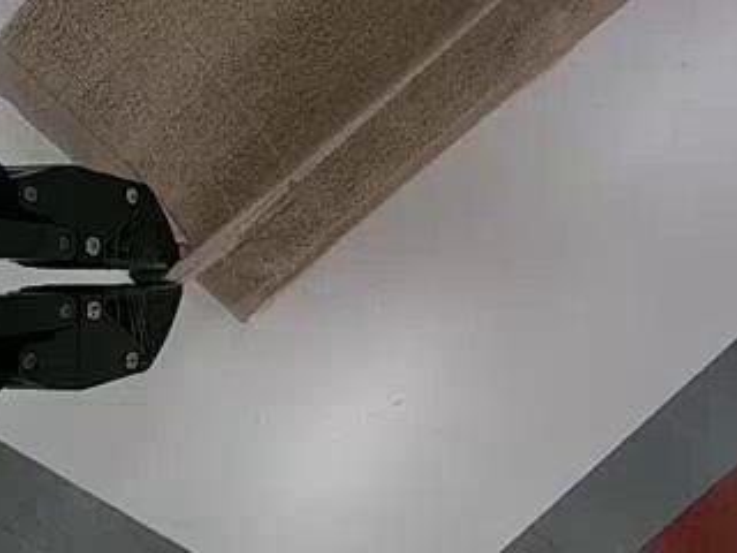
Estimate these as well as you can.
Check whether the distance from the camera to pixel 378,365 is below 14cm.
No
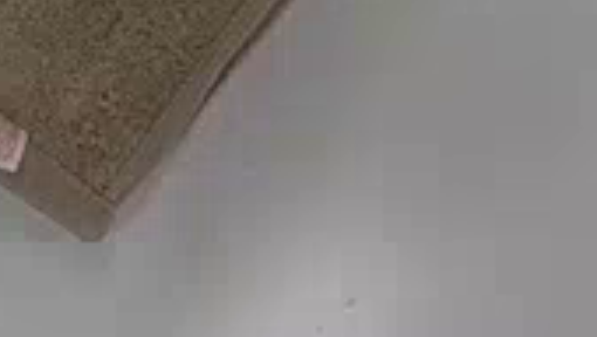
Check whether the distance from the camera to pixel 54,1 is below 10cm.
No
